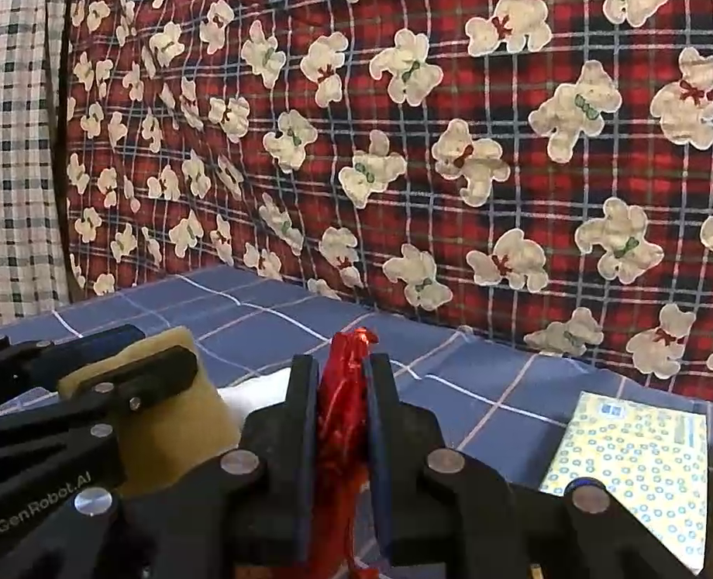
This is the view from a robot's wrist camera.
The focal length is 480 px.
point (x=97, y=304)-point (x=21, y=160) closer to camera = point (x=97, y=304)
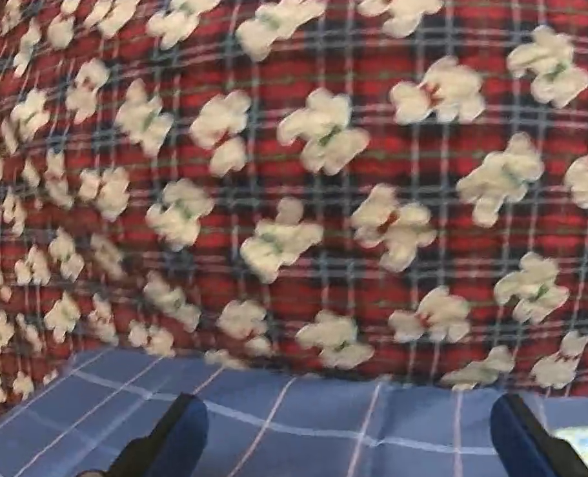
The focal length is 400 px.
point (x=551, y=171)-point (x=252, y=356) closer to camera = point (x=551, y=171)
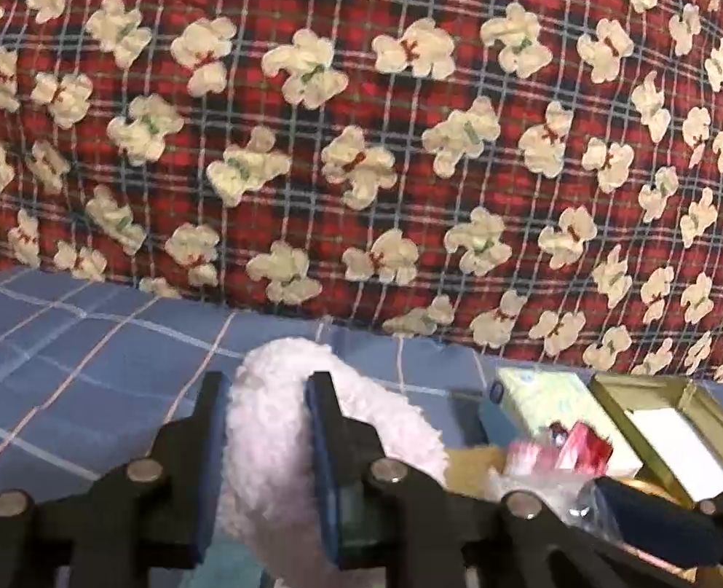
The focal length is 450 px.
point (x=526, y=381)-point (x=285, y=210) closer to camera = point (x=526, y=381)
